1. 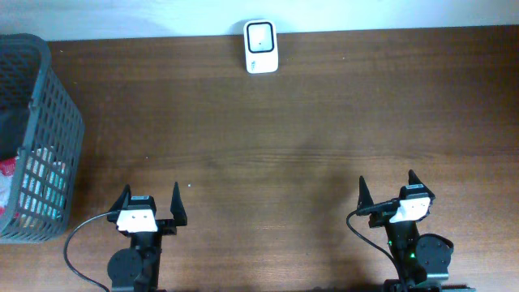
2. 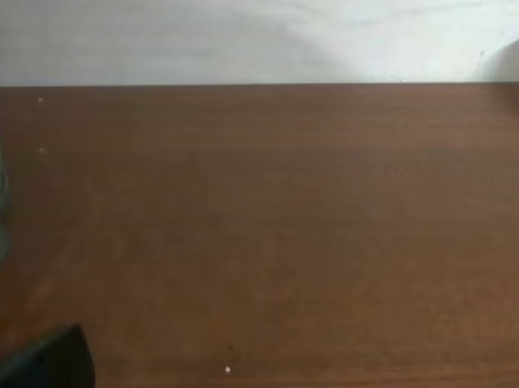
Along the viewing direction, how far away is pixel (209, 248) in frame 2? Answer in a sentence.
Pixel (209, 248) in frame 2 is at a depth of 393 millimeters.
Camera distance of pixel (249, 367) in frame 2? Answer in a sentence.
Pixel (249, 367) in frame 2 sits 306 millimeters from the camera.
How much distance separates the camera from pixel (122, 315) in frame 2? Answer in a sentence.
Along the camera's viewing axis, pixel (122, 315) in frame 2 is 350 millimeters out.
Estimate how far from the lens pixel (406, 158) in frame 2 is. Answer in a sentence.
As far as I can tell, pixel (406, 158) in frame 2 is 466 millimeters from the camera.
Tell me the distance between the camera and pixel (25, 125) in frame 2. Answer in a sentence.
The distance between the lens and pixel (25, 125) in frame 2 is 590 millimeters.
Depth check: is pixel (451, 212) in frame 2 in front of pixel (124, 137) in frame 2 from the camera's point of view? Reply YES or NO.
YES
